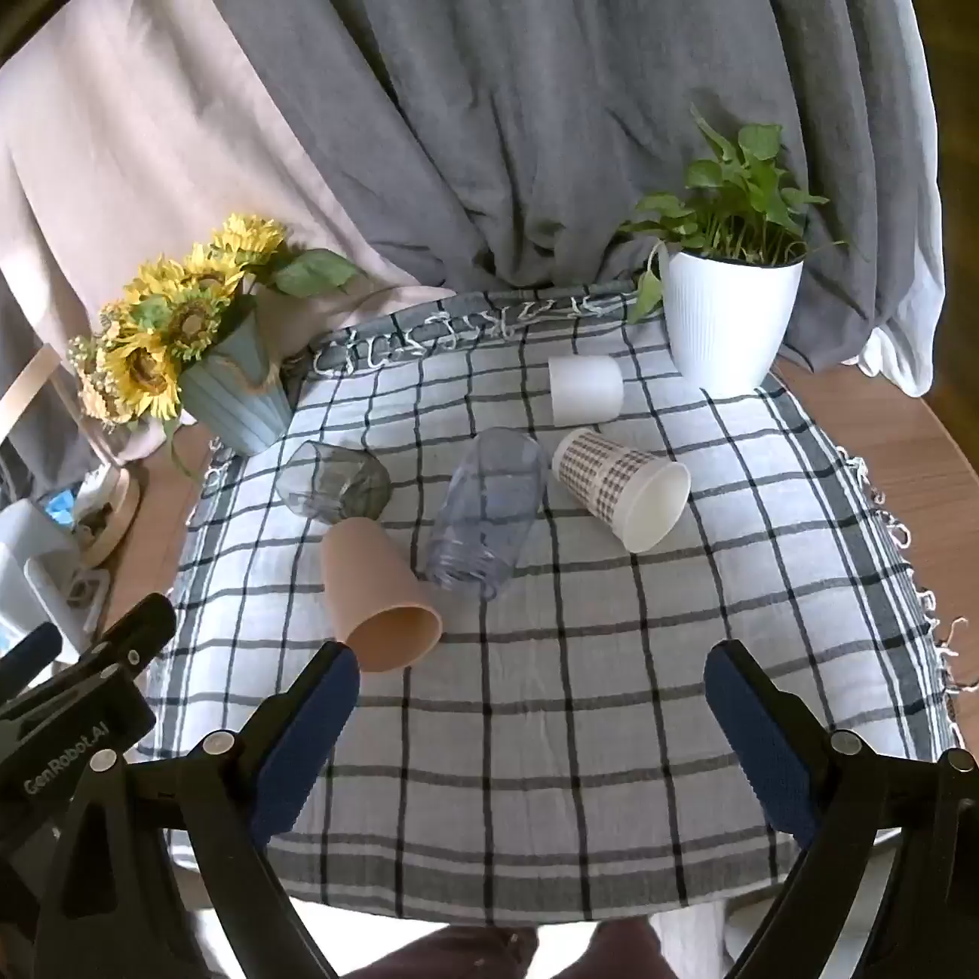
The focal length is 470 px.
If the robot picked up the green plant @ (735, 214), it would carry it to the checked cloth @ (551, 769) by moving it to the left in the frame.
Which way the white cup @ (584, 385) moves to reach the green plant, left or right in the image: right.
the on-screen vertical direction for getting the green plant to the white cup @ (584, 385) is down
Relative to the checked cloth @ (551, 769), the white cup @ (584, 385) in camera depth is farther.
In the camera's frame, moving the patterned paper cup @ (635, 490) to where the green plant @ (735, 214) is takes 0.11 meters right, 0.25 meters up and 0.01 meters forward.
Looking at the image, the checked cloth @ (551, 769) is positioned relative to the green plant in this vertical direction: down.
